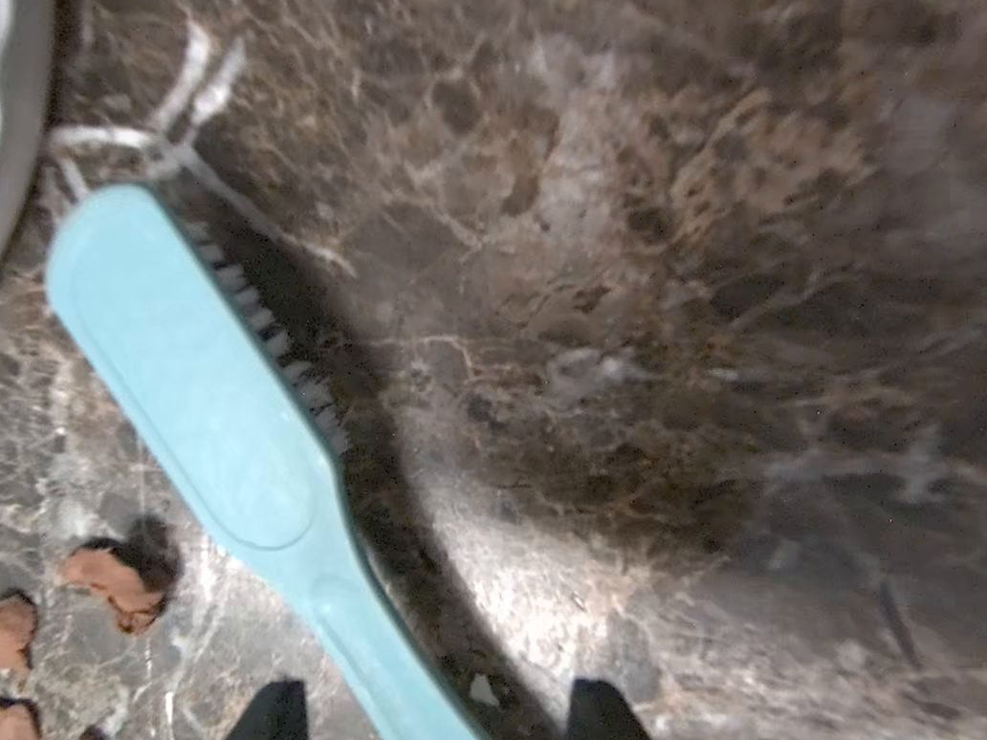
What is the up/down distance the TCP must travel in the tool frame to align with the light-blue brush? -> up 33 mm
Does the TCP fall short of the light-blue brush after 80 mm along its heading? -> no
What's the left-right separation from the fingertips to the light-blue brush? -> left 48 mm
